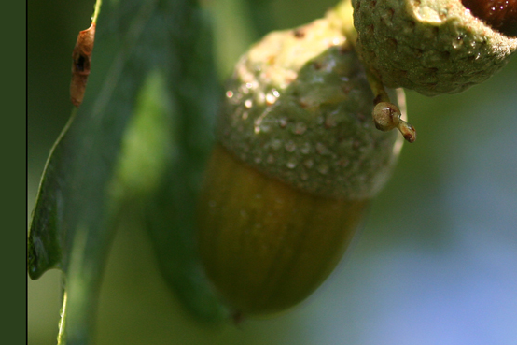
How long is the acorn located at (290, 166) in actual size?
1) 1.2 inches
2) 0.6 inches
1

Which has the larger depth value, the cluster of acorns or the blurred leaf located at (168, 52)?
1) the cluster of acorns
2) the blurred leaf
2

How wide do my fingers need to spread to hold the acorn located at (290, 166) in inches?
0.6 inches.

